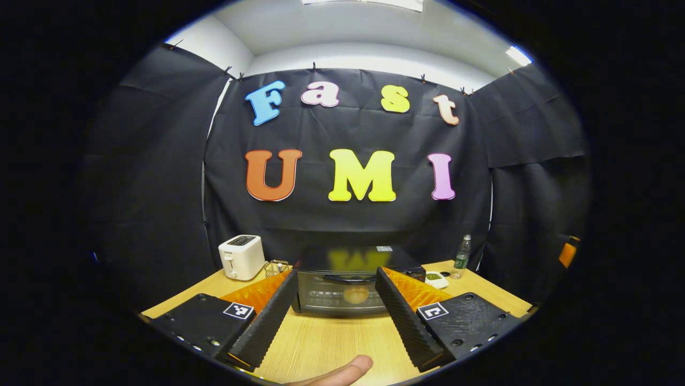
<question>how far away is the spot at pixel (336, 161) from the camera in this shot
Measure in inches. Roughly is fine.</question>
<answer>30 inches.</answer>
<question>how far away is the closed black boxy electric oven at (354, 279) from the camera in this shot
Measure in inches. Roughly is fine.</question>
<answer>12 inches.</answer>
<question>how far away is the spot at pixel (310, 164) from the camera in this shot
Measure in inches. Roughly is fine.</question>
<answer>30 inches.</answer>
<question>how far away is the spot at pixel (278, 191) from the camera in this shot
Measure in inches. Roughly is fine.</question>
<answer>30 inches.</answer>
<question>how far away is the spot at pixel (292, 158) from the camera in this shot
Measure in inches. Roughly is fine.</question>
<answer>30 inches.</answer>
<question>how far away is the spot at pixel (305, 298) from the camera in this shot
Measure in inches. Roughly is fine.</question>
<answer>13 inches.</answer>
